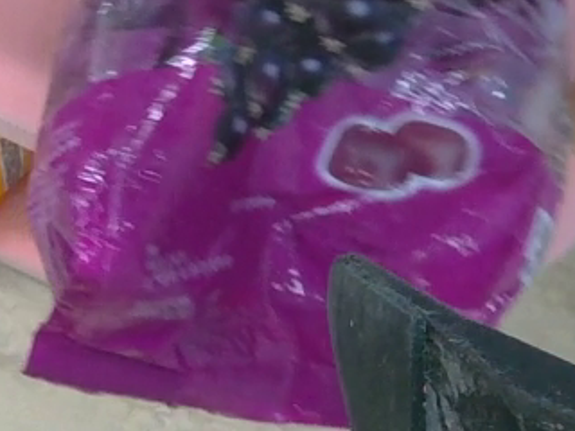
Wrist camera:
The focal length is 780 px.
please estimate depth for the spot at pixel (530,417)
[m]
0.082 m, roughly.
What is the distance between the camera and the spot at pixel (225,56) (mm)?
About 182 mm.
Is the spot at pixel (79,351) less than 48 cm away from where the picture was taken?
yes
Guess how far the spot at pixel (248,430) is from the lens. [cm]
It's about 41.5 cm away.
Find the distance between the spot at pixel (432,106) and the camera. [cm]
The depth is 20.4 cm.
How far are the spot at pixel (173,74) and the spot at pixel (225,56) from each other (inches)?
0.5 in
